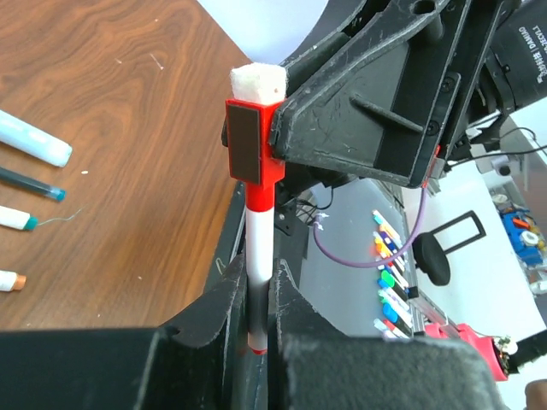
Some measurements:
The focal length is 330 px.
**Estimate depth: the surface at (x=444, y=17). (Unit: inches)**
about 5.1 inches

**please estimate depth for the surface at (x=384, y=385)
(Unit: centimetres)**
about 3.4 centimetres

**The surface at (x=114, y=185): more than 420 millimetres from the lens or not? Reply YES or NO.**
NO

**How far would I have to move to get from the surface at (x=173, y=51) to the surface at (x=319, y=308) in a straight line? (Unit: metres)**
about 0.440 metres

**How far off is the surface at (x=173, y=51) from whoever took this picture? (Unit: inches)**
about 18.9 inches

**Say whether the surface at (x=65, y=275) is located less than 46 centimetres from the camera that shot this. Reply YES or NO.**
YES

